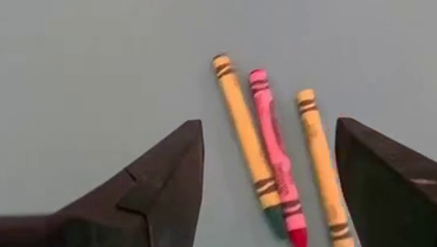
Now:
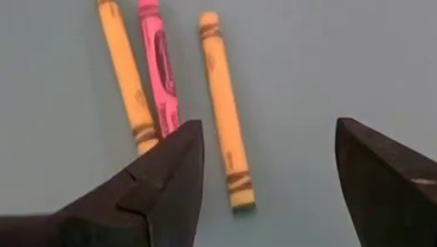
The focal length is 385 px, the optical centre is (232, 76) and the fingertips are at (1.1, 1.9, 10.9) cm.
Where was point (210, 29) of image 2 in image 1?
[308, 103]
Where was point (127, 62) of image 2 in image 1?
[247, 126]
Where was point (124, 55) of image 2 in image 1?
[245, 119]
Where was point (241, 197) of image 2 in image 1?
[342, 244]
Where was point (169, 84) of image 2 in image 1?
[282, 147]
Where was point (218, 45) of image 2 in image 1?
[316, 117]
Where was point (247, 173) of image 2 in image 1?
[346, 224]
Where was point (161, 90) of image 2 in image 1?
[278, 152]
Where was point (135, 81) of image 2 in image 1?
[255, 142]
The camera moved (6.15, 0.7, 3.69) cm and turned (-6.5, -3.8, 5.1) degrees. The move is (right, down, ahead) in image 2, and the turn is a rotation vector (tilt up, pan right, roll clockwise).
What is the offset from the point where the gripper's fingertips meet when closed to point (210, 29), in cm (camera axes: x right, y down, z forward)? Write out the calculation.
In image 1: (308, 103)
Lens distortion: small
Corrected for the turn = (308, 103) rotated by (6.5, 3.8, -5.1) degrees = (335, 51)
Shift in x = 335 - 210 = 125 px
Pixels from centre = 335 - 232 = 103 px
Depth = (focal length * move right - pixels from centre * move ahead) / shift = (385 * 6.15 - 103 * 3.69) / 125 = (2367.75 - 380.07) / 125 = 1987.68 / 125 = 15.9 cm
Right of the camera = (x - centre x) * depth / focal length = (210 - 232) * 15.9 / 385 = -0.9 cm
Down from the camera = (y - centre y) * depth / focal length = (29 - 76) * 15.9 / 385 = -1.9 cm
From the fingertips = (right, down, depth) - fingertips = (-0.9, -1.9, 15.9) - (1.1, 1.9, 10.9) = (-2.0, -3.8, 5.0) cm
Would the fingertips close on that exact spot? no
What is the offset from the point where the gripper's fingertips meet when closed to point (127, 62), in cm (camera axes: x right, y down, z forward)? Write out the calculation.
In image 1: (247, 126)
Lens distortion: small
Corrected for the turn = (247, 126) rotated by (6.5, 3.8, -5.1) degrees = (275, 80)
Shift in x = 275 - 127 = 148 px
Pixels from centre = 275 - 232 = 43 px
Depth = (focal length * move right - pixels from centre * move ahead) / shift = (385 * 6.15 - 43 * 3.69) / 148 = (2367.75 - 158.67) / 148 = 2209.08 / 148 = 14.9 cm
Right of the camera = (x - centre x) * depth / focal length = (127 - 232) * 14.9 / 385 = -4.1 cm
Down from the camera = (y - centre y) * depth / focal length = (62 - 76) * 14.9 / 385 = -0.5 cm
From the fingertips = (right, down, depth) - fingertips = (-4.1, -0.5, 14.9) - (1.1, 1.9, 10.9) = (-5.2, -2.4, 4.0) cm
Would the fingertips close on that exact spot? no
